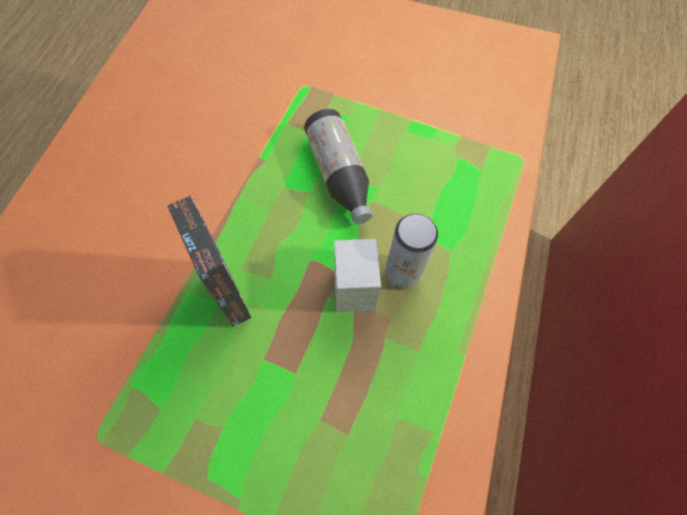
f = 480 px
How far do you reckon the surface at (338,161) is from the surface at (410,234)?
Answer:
192 millimetres
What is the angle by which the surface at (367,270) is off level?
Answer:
0 deg
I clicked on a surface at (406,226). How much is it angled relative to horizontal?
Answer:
1 deg
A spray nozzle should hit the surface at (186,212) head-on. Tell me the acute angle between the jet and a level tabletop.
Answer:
90 deg
